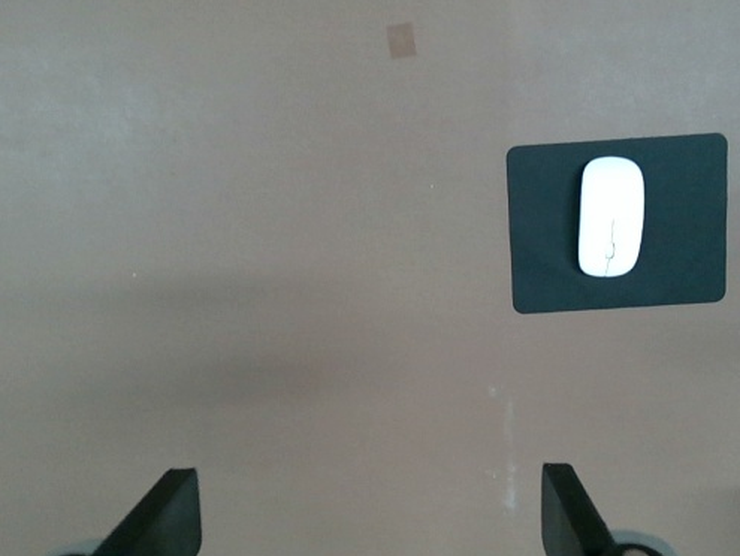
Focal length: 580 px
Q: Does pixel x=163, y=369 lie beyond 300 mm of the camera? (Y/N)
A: Y.
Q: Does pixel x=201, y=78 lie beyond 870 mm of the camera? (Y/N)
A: N.
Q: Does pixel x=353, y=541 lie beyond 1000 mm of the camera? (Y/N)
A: N.
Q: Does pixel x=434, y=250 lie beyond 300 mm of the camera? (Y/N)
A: Y.
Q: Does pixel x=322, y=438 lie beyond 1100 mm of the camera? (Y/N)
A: N.
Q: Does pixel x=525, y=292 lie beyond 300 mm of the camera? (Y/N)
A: Y.
